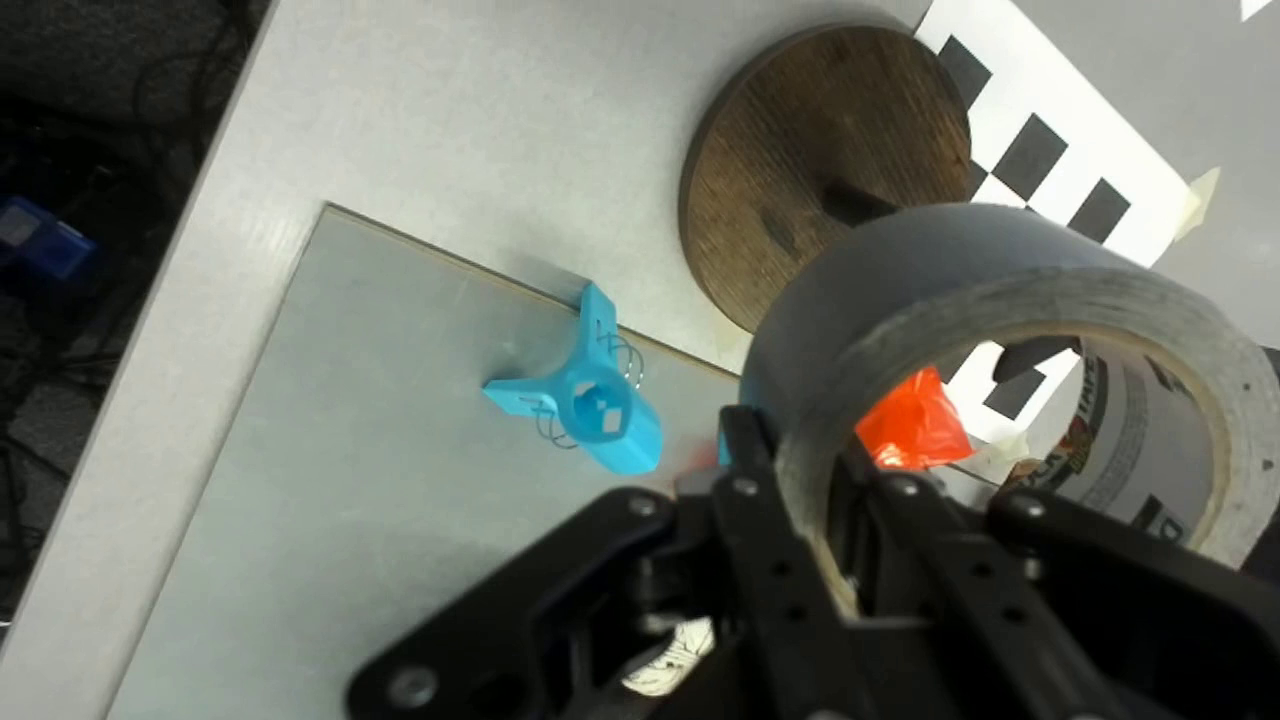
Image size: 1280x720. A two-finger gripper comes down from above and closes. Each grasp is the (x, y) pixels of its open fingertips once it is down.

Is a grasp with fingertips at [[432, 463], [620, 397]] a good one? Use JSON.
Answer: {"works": false, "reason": "finger_hits_object"}

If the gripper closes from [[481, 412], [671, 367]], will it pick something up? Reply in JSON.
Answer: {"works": false, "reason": "slips"}

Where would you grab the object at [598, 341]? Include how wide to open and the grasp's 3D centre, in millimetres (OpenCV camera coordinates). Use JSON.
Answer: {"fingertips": [[518, 452], [697, 397]], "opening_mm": 84, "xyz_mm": [-14, 28, 328]}

